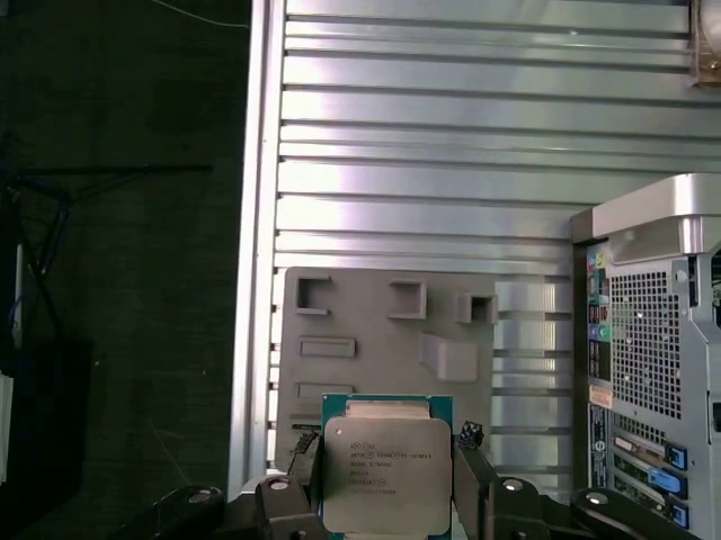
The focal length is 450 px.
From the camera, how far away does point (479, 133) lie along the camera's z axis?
1.575 ft

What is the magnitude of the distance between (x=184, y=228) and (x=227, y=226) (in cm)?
12.6

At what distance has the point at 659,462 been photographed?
1.131 ft

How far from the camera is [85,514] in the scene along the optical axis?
1.242 metres

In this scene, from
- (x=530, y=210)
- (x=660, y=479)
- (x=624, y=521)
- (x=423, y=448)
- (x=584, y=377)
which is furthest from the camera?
(x=530, y=210)

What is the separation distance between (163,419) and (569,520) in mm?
1351

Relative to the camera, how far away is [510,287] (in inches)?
18.53

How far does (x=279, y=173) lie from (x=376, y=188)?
104 millimetres

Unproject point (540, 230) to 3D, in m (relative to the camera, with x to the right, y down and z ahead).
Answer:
(0.193, -0.049, 0.475)

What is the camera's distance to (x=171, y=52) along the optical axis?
1.334m

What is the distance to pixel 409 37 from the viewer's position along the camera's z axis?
1.595ft

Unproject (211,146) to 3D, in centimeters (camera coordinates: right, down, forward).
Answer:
(-43.6, -38.2, 131.2)

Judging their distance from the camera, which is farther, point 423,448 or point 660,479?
point 660,479

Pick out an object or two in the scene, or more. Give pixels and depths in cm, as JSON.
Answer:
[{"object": "grey block", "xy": [372, 339], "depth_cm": 45.6}, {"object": "computer case", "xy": [653, 339], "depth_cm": 35.2}, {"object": "cpu", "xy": [385, 478], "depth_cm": 14.8}, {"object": "slatted table", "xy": [451, 135], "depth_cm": 47.9}]

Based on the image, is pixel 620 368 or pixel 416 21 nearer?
pixel 620 368

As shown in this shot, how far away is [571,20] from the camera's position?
0.491m

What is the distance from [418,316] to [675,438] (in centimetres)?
21.7

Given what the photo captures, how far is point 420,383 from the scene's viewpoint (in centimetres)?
45.6
